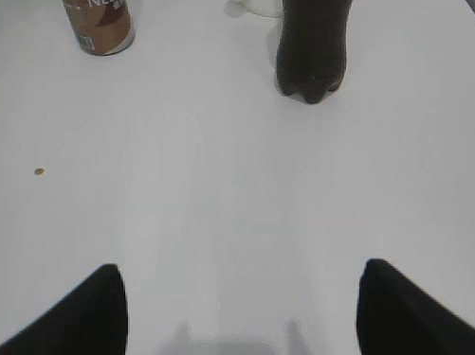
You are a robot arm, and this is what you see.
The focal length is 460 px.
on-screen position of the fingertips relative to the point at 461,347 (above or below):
above
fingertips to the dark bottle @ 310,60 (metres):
0.280
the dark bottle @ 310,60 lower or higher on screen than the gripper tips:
higher
